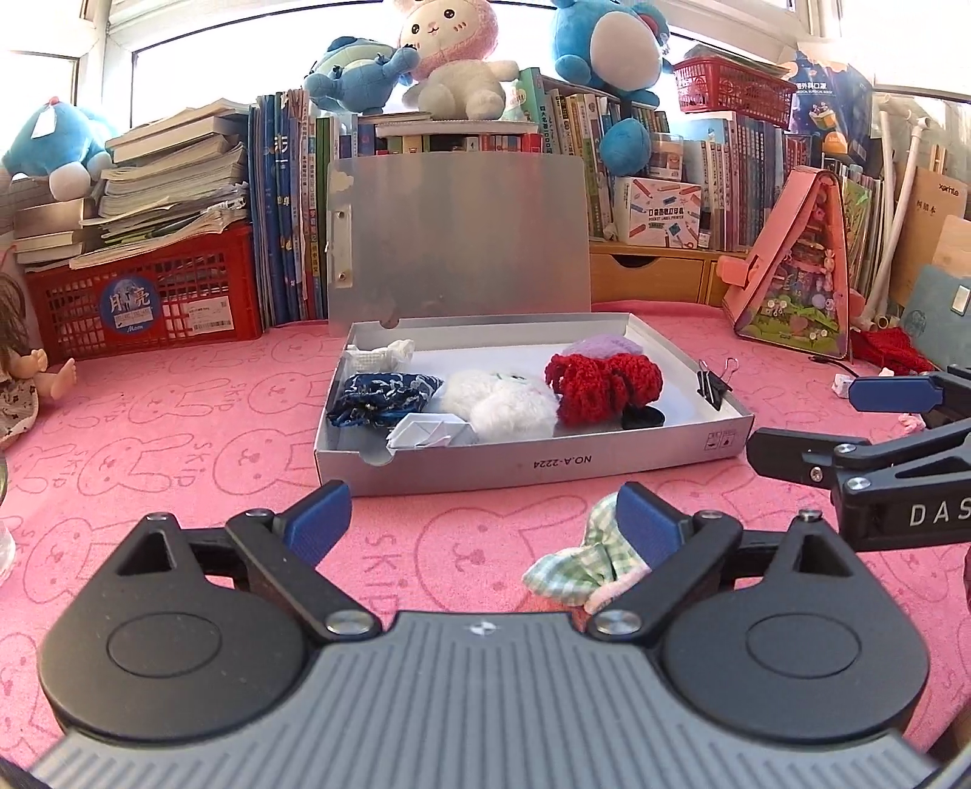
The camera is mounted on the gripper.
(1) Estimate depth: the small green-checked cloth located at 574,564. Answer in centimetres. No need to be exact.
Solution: approximately 18 centimetres
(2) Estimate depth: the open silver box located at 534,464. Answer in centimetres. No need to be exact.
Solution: approximately 27 centimetres
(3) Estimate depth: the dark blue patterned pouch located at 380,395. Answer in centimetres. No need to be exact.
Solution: approximately 28 centimetres
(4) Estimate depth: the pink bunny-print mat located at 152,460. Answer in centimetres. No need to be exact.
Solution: approximately 28 centimetres
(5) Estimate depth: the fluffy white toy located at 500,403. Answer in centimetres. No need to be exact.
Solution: approximately 29 centimetres
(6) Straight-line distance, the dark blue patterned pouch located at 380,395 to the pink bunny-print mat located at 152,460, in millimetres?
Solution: approximately 195 millimetres
